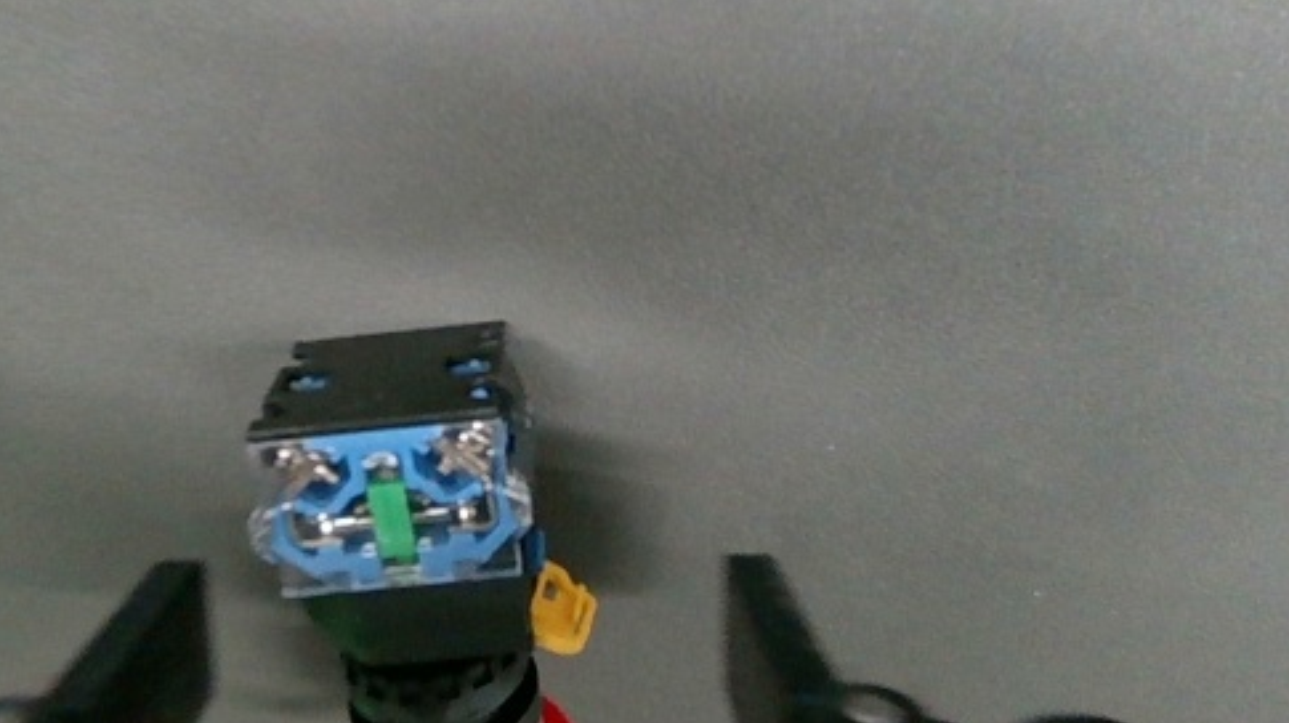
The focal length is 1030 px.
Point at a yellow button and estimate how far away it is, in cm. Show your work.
Location: (564, 610)
Opposite edges: (552, 652), (570, 580)
Size in pixels = √((570 - 552)² + (652 - 580)²) = 74 px
Actual size ≈ 1.0 cm
Depth = focal length × actual size / size in pixels = 1030 × 1.0 / 74 = 13.9 cm
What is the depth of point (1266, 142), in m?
0.142
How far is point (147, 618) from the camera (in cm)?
13.4
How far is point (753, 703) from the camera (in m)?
0.133
